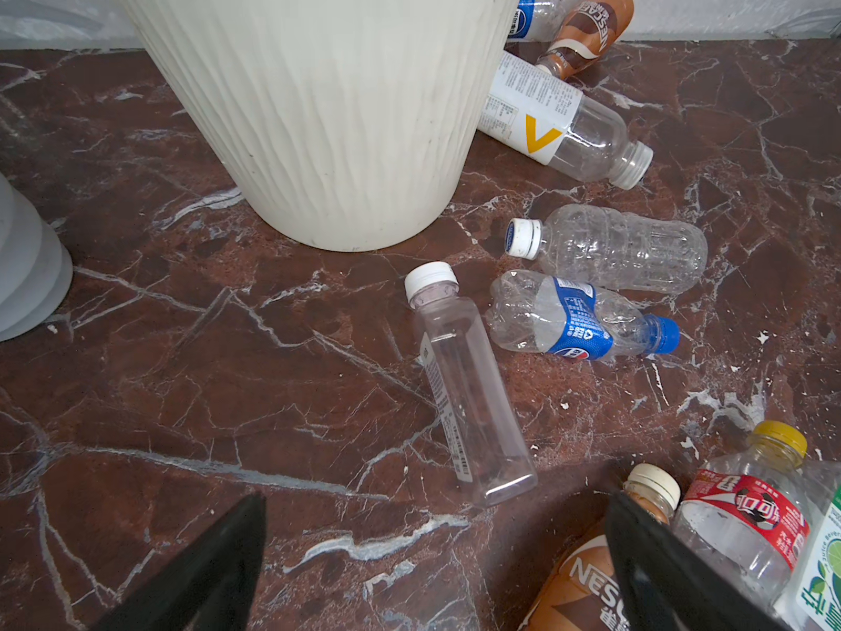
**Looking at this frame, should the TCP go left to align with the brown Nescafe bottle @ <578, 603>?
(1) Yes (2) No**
2

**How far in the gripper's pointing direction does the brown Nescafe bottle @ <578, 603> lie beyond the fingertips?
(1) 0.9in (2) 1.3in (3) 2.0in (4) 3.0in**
3

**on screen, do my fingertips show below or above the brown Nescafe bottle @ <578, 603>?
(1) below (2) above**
2

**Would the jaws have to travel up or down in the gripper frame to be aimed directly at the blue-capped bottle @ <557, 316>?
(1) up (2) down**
2

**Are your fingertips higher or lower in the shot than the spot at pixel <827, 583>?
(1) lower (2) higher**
2

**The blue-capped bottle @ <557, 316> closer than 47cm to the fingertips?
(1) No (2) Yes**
2

